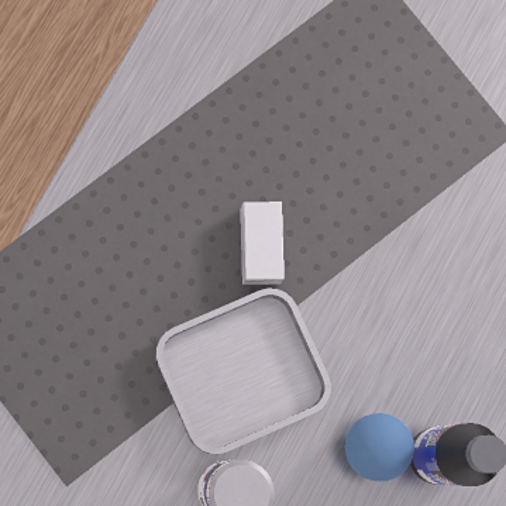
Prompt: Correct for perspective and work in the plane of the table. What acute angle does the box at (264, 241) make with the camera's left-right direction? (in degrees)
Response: 88°

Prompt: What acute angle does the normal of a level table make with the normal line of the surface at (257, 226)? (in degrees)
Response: 0°

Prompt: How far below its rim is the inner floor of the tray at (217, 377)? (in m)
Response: 0.019 meters

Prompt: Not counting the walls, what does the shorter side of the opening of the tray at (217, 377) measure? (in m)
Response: 0.111 meters

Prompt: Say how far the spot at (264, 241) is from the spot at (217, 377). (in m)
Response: 0.131 meters

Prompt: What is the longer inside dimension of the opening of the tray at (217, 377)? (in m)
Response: 0.126 meters

